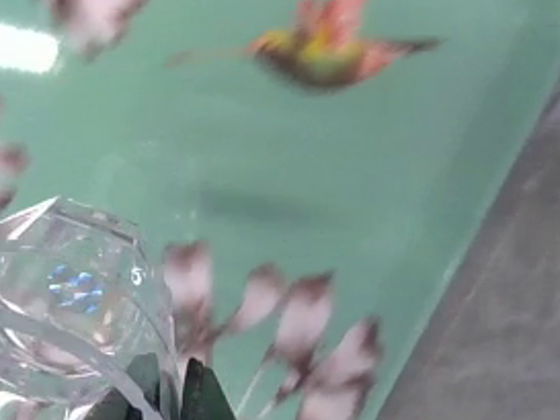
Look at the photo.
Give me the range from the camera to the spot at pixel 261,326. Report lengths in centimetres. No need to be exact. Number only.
27

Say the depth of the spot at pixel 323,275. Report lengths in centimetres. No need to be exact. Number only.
27

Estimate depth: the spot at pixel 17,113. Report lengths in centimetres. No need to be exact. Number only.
26

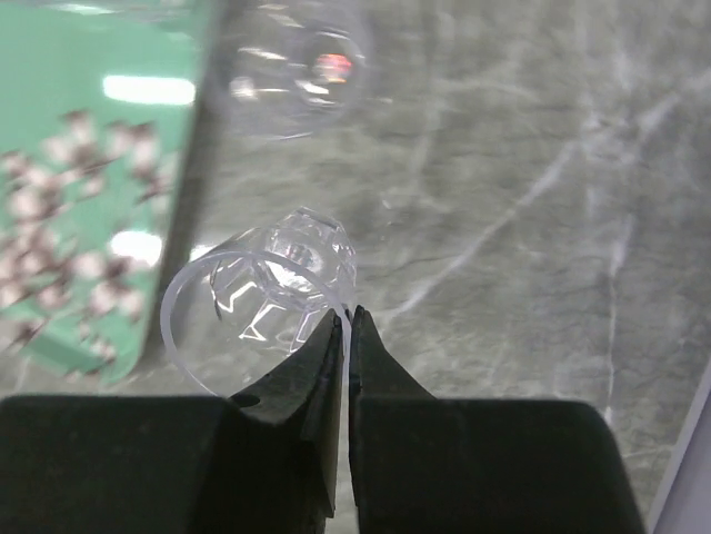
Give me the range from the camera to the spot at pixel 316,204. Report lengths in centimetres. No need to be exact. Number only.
24

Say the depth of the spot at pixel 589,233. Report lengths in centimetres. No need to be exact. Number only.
22

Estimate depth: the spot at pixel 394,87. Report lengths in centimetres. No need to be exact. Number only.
22

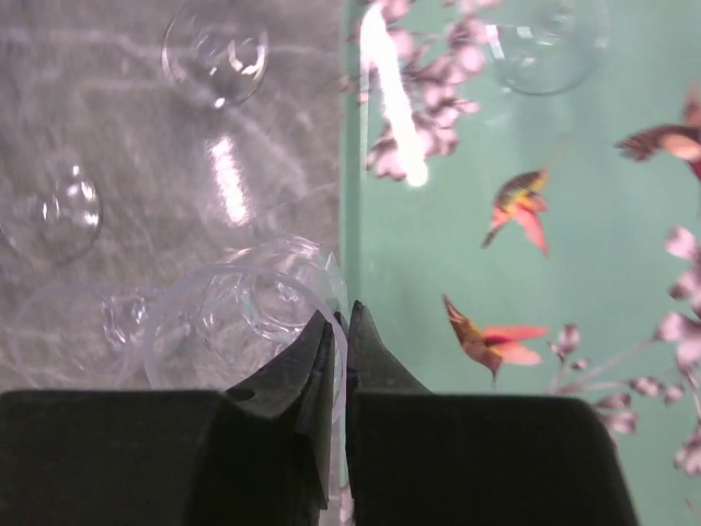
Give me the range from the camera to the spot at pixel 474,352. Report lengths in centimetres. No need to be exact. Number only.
27

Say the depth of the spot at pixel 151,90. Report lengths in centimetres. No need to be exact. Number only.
28

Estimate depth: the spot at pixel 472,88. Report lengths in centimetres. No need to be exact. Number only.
26

